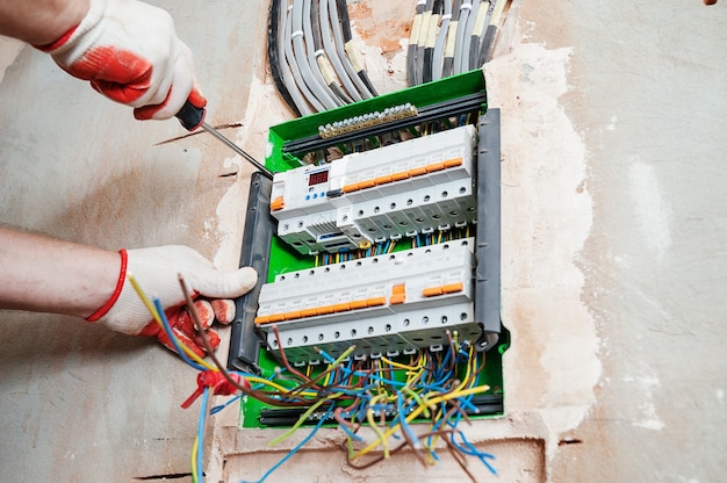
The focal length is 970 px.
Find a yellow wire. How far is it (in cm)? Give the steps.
Pixel: (419, 411)
Edges: (351, 458), (488, 386)
Size in the image = √((488 − 351)² + (458 − 386)²) = 155 px
Real size ≈ 12.6 cm
Depth = focal length × real size ÷ size in the image = 970 × 12.6 ÷ 155 = 78.9 cm
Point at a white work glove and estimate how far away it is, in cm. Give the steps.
Pixel: (171, 294)
Edges: (87, 318), (253, 286)
Size in the image = √((253 − 87)² + (318 − 286)²) = 169 px
Real size ≈ 17.4 cm
Depth = focal length × real size ÷ size in the image = 970 × 17.4 ÷ 169 = 99.9 cm
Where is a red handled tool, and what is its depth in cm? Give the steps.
Pixel: (198, 121)
Edges: (179, 109), (272, 175)
Size in the image = √((272 − 179)² + (175 − 109)²) = 114 px
Real size ≈ 12.0 cm
Depth = focal length × real size ÷ size in the image = 970 × 12.0 ÷ 114 = 102.1 cm
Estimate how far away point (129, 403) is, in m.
1.04
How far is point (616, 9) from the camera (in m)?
0.95
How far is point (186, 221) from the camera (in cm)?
110.6
